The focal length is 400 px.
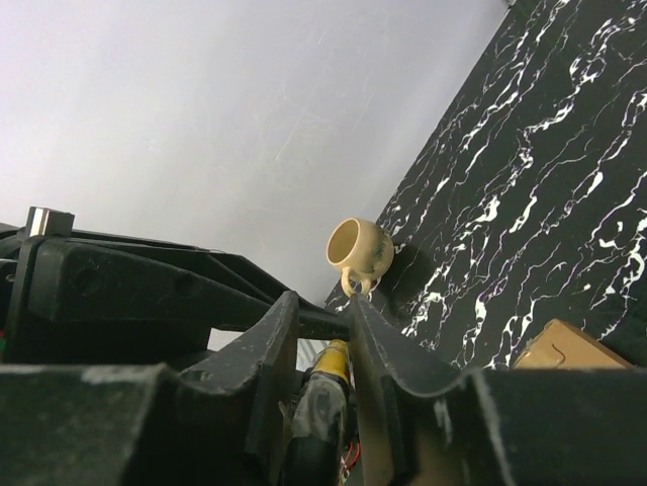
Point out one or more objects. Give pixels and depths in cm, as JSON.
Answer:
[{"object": "small tan cup", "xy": [359, 253], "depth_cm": 61.4}]

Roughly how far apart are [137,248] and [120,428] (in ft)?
0.427

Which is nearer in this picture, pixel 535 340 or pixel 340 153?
pixel 535 340

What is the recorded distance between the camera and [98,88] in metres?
0.603

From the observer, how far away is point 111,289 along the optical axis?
0.123 meters

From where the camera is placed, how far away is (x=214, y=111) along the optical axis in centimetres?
66.4

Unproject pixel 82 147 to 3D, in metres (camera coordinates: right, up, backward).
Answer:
(-0.390, 0.159, -0.623)

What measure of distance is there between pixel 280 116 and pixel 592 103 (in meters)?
0.466

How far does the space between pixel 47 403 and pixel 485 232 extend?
21.61 inches

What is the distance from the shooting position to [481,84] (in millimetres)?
670

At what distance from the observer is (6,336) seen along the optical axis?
114mm

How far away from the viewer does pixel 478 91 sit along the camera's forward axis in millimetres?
670

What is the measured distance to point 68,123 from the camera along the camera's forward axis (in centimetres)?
60.6

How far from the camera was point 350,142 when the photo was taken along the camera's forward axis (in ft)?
2.477

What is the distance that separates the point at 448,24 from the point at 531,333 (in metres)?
0.599

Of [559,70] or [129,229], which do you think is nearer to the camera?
[559,70]

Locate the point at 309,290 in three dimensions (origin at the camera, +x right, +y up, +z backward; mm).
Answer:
(-37, -90, -841)

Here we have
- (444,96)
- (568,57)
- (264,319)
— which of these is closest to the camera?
(264,319)
